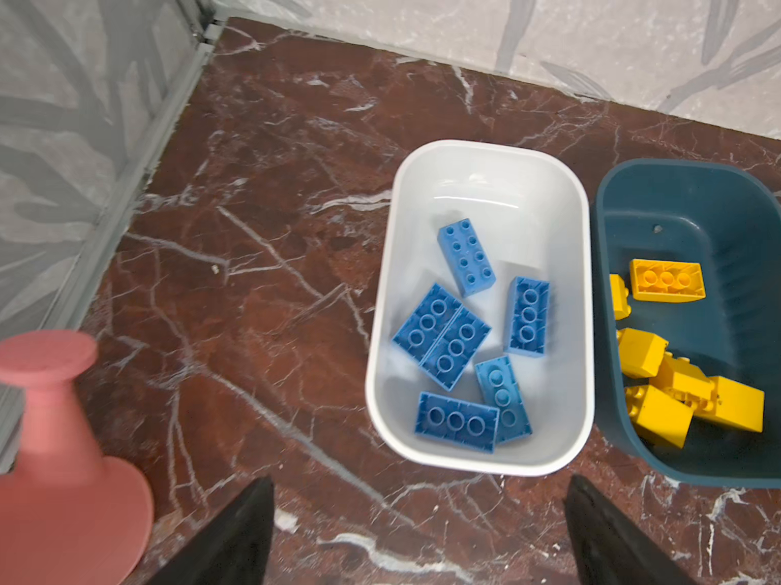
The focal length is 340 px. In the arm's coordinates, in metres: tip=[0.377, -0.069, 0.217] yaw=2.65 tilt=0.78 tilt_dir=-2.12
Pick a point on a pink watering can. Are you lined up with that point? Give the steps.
Pink watering can: pixel (38, 475)
Spot straight below the gripper: (404, 455)
Gap right in the picture: about -0.219 m
Gap up in the picture: about -0.006 m
Picture right, in the arm's axes = (cos(yaw), sin(yaw)) = (cos(2.65), sin(2.65)) = (-0.882, 0.472)
Picture up, in the arm's axes = (-sin(yaw), cos(yaw)) = (-0.472, -0.882)
Move = gap right * picture right + gap up * picture up = -0.219 * (-0.882, 0.472) + (-0.006) * (-0.472, -0.882) = (0.196, -0.098) m
Target = tip + move = (0.377, -0.069) + (0.196, -0.098) = (0.573, -0.167) m
Length of the move = sqrt(0.196^2 + (-0.098)^2) = 0.219 m
Lined up (within 0.02 m)? 0.219 >= 0.02, so no
